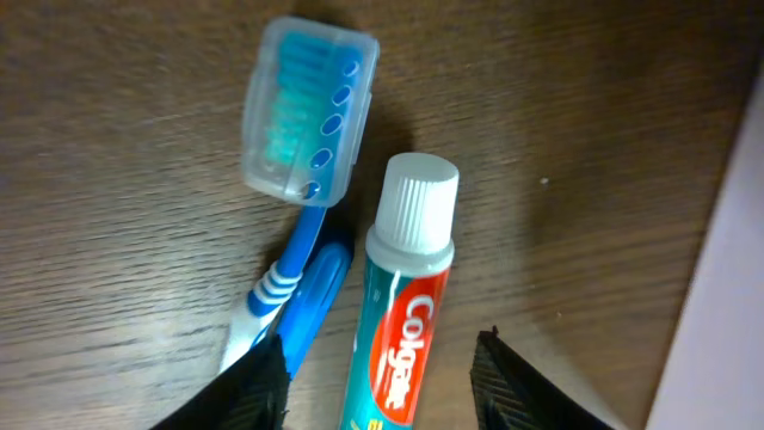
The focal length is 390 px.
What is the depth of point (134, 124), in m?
0.09
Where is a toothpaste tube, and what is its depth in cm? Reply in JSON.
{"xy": [400, 329], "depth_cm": 9.7}
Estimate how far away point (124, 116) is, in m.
0.09
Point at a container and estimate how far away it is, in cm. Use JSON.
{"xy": [731, 287], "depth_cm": 11.9}
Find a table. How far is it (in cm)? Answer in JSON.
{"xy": [133, 203], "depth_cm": 10.3}
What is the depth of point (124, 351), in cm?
12.8
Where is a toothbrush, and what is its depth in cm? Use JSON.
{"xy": [305, 114], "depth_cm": 7.7}
